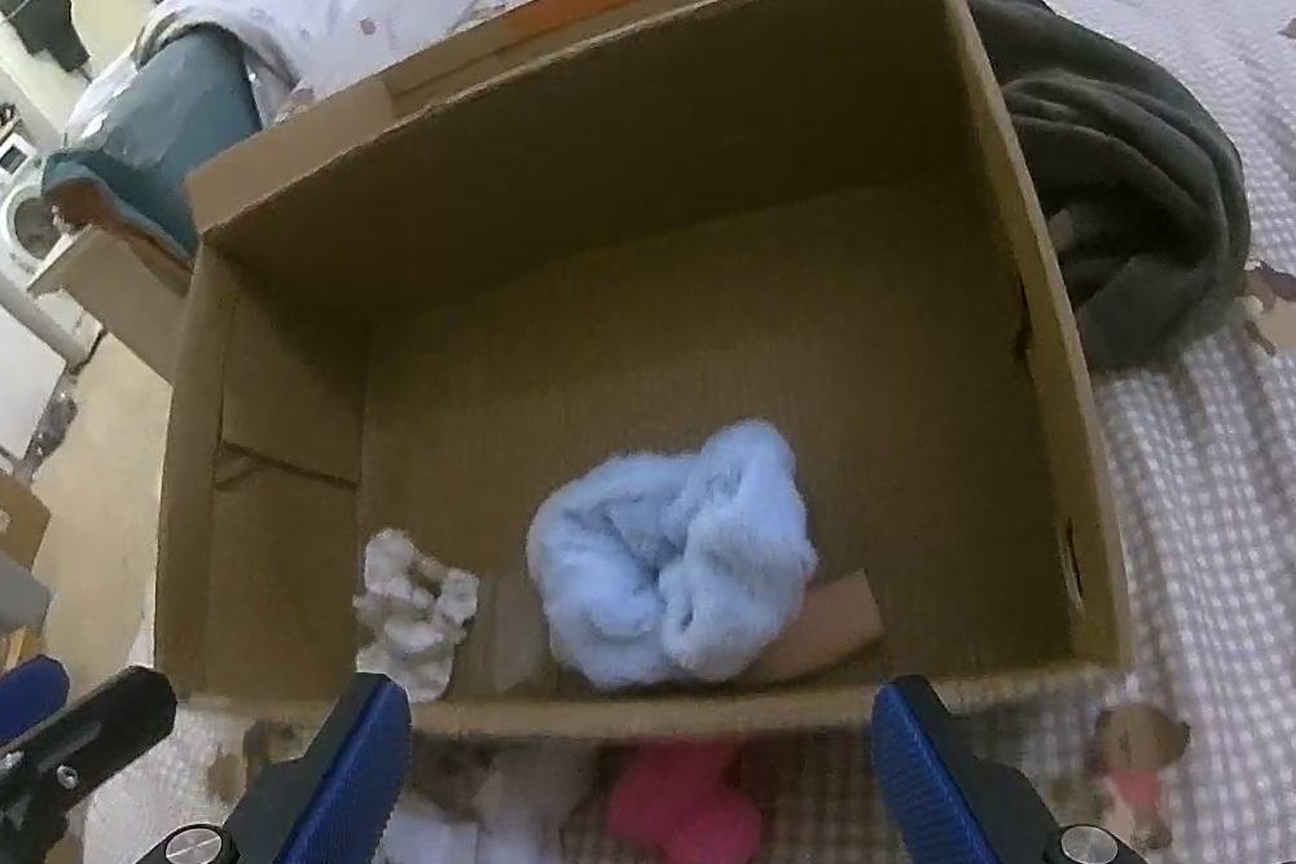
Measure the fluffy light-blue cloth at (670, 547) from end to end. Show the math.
Real span ≈ 6.8 cm
Edge pixels: (644, 453), (708, 682)
Apparent span = √((708 - 644)² + (682 - 453)²) = 238 px
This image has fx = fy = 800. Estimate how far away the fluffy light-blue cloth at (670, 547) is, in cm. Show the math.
Depth = focal length × real span / apparent span = 800 × 6.8 / 238 = 22.9 cm
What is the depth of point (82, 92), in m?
2.392
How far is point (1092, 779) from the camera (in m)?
0.177
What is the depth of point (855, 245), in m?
0.267
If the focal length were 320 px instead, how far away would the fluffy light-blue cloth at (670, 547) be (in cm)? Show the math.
Depth = focal length × real span / apparent span = 320 × 6.8 / 238 = 9.1 cm
